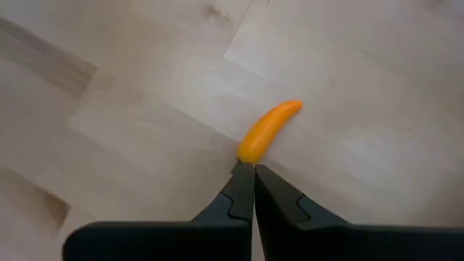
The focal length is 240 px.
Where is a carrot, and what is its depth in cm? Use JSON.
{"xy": [257, 141], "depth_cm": 14.8}
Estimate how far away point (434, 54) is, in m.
0.156
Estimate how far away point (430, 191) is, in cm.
15.3
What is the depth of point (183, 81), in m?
0.163
